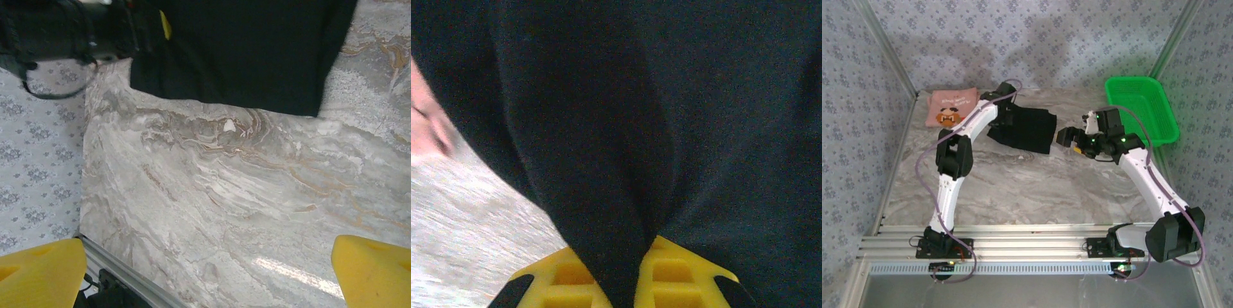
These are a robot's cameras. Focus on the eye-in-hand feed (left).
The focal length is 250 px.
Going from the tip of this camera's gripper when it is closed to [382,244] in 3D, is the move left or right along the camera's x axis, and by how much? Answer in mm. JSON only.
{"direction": "right", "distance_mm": 57}

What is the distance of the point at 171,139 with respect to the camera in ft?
1.45

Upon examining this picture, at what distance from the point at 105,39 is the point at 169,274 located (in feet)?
1.24

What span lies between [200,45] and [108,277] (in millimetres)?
539

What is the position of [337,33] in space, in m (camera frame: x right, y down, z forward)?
(0.134, -0.125, 0.255)

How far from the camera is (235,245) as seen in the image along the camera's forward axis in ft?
1.12

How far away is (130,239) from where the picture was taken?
0.53 m

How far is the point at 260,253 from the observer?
1.039ft

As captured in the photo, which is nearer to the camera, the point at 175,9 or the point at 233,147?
the point at 233,147

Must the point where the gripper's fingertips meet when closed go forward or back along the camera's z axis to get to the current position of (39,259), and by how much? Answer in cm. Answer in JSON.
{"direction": "back", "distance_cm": 1.9}

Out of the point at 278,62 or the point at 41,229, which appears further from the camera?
the point at 41,229

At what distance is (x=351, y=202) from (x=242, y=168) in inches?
5.32

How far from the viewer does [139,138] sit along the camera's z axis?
51.1 cm

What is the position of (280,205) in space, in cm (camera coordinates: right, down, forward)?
(8.9, 6.1, 29.9)

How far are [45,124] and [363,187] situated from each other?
757 millimetres

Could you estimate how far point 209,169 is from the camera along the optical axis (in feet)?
1.24

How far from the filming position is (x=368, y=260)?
75 mm

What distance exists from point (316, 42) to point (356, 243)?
9.66 inches

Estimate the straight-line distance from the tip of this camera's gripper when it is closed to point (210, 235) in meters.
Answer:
0.29

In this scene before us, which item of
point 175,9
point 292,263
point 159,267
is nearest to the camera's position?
point 292,263

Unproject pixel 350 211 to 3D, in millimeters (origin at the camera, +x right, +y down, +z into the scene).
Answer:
(144, 57, 248)

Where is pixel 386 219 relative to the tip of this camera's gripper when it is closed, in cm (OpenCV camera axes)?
(16.4, 2.5, 13.5)

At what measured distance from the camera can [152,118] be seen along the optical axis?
483 millimetres

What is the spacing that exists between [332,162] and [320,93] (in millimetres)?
74

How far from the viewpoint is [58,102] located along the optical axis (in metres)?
0.71

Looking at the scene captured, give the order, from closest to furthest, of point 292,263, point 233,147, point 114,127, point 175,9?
point 292,263 < point 233,147 < point 175,9 < point 114,127

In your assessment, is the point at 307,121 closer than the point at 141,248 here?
Yes
